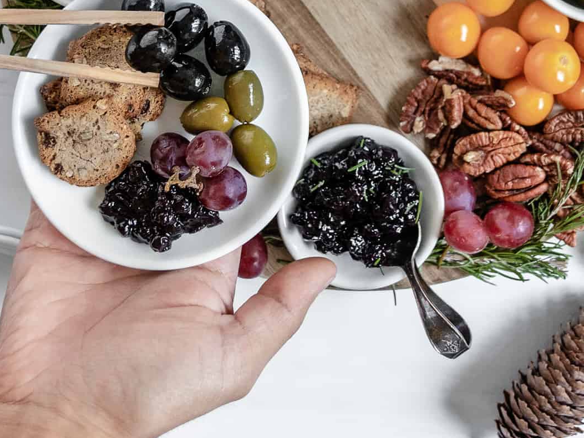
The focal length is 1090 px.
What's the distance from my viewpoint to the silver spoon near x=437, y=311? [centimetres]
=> 54.0 cm
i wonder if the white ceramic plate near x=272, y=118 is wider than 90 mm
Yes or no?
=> yes
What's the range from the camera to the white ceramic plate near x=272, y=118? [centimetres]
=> 51.8 cm
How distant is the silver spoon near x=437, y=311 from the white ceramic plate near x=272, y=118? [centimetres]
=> 12.9 cm
